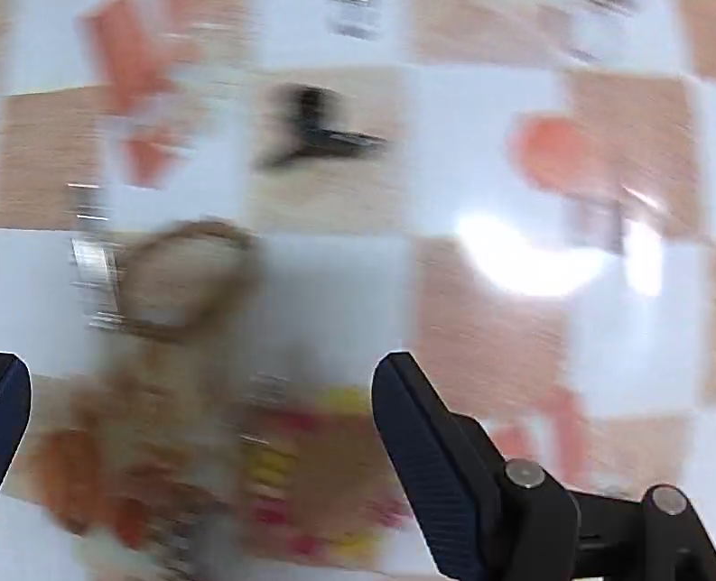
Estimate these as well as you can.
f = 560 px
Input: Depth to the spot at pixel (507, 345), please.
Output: roughly 0.204 m
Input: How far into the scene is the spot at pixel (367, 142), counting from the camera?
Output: roughly 0.206 m
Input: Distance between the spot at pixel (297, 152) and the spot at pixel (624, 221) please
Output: roughly 0.133 m
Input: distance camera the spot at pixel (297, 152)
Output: roughly 0.208 m
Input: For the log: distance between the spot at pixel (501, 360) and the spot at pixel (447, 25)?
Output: roughly 0.130 m
